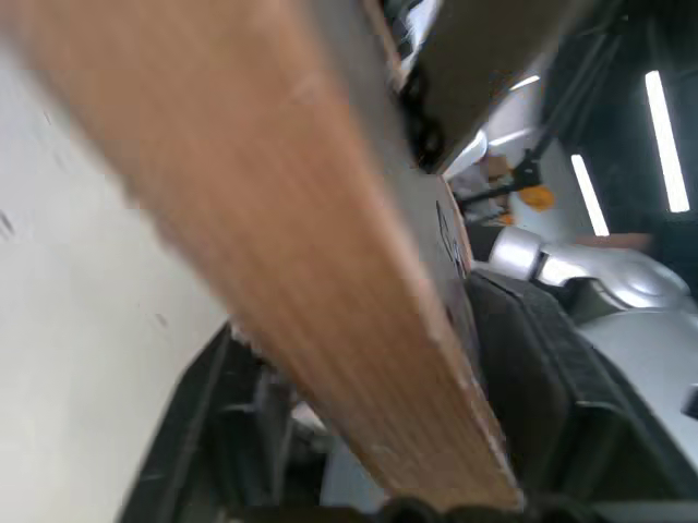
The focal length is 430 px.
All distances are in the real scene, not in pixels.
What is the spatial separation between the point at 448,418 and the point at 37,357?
159 millimetres

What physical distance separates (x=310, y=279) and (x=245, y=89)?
26mm

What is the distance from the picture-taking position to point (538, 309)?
0.241ft

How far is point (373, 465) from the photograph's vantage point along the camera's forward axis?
7.4cm

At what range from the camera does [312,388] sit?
6.6 centimetres

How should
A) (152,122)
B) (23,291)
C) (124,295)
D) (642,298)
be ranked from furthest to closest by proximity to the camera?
(642,298), (124,295), (23,291), (152,122)

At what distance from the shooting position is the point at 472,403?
0.063 meters

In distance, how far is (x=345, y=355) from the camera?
6.3cm

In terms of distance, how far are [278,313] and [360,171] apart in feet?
0.081

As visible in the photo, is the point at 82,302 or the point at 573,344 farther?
the point at 82,302

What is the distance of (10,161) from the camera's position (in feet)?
0.555

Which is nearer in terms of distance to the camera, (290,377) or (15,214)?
(290,377)

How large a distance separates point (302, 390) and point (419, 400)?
0.018 meters

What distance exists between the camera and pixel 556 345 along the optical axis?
6.6 centimetres

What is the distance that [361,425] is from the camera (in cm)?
6.9

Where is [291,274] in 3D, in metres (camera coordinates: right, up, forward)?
(-0.008, -0.002, 0.061)

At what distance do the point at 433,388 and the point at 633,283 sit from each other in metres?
0.285

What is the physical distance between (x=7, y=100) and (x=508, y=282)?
209 millimetres

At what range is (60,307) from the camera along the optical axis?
17.0cm

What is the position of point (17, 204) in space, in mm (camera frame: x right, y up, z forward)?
(-131, 23, 167)

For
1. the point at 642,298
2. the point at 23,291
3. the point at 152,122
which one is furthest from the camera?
the point at 642,298

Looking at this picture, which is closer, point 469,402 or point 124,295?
point 469,402

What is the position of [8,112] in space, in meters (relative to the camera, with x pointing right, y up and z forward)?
(-0.141, 0.062, 0.175)
